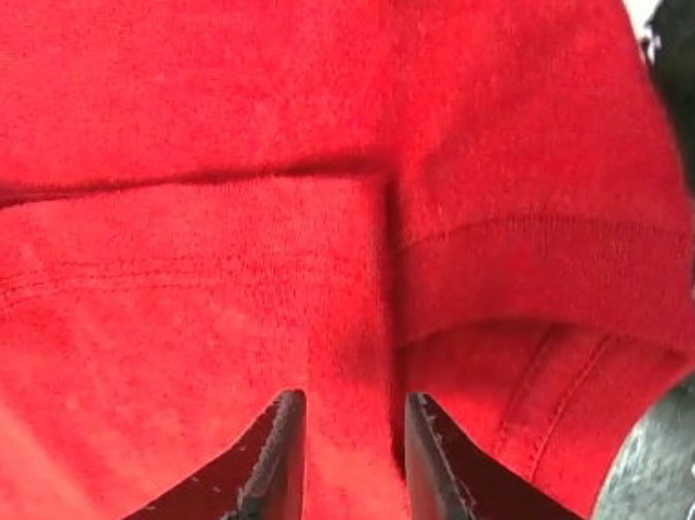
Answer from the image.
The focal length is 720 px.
The left/right gap between the gripper fingers and the red cloth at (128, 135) measures 5 centimetres left.
The axial distance from the jaws to the red cloth is 6 centimetres.
